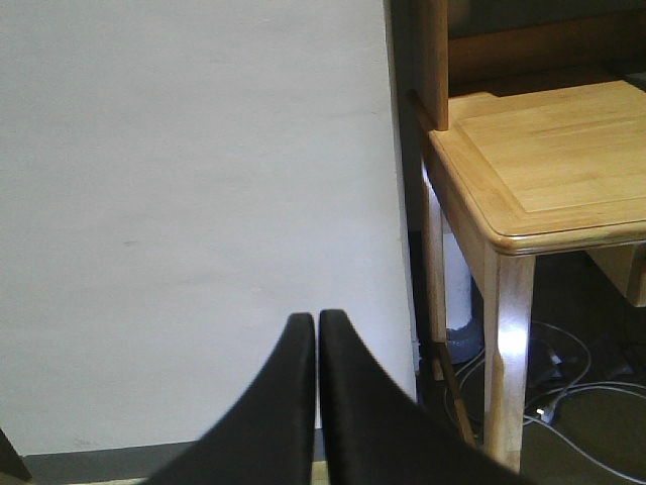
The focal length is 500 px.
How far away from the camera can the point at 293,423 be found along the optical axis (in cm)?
7.3

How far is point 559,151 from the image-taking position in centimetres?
63.0

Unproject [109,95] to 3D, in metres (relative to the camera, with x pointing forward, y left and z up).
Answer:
(0.719, 0.288, 0.177)

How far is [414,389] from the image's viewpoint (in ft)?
3.378

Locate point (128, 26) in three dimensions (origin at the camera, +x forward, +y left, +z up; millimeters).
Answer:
(673, 244, 256)

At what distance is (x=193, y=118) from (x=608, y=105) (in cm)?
59.7

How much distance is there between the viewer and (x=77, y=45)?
0.685m

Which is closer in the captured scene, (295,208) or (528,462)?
(295,208)

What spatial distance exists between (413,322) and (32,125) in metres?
0.719

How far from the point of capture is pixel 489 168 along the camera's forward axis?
0.621 metres

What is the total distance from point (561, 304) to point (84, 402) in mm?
1265

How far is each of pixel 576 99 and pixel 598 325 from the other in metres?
0.854

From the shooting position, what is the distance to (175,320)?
3.047 feet

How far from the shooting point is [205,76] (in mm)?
707

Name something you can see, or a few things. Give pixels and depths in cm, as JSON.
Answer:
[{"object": "white wall", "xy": [192, 182], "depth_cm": 78.9}]

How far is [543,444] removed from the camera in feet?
3.688

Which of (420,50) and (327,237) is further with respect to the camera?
(327,237)

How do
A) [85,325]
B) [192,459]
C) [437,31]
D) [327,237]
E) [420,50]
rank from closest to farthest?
1. [192,459]
2. [437,31]
3. [420,50]
4. [327,237]
5. [85,325]
